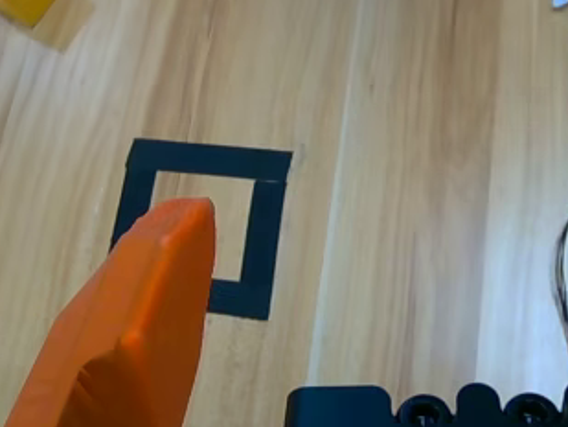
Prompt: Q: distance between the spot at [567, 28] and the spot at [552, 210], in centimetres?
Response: Roughly 11.8 cm.

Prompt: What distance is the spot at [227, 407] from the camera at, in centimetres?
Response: Roughly 41.1 cm.

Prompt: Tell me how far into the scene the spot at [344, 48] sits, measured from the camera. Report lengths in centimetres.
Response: Roughly 45.2 cm.

